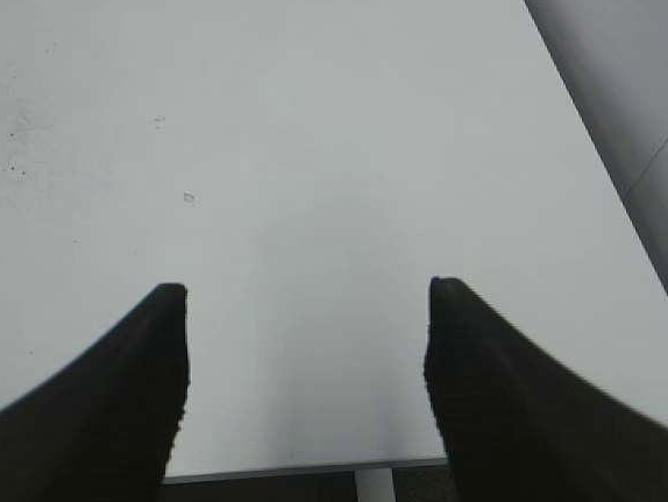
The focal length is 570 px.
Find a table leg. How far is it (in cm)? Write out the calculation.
Location: (375, 488)
Opposite edges: (356, 487), (392, 487)
Size in the image = 392 − 356 = 36 px
Actual size ≈ 2.2 cm
Depth = focal length × actual size ÷ size in the image = 570 × 2.2 ÷ 36 = 34.8 cm
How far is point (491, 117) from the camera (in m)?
0.465
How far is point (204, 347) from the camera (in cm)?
34.2
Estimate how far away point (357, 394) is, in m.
0.329
